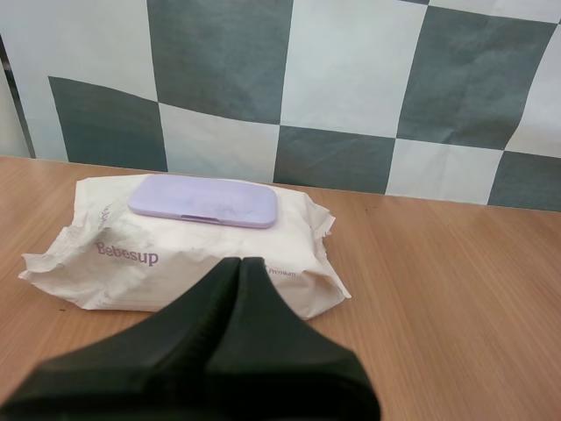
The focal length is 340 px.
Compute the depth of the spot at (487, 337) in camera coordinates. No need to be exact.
about 28 centimeters
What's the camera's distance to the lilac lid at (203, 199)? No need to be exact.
about 26 centimeters
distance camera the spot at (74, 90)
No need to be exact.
about 41 centimeters
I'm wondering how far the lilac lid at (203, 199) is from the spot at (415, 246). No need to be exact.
about 24 centimeters
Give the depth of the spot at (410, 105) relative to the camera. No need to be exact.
about 43 centimeters
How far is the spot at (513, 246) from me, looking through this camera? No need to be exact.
about 40 centimeters
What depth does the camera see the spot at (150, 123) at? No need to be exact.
about 42 centimeters
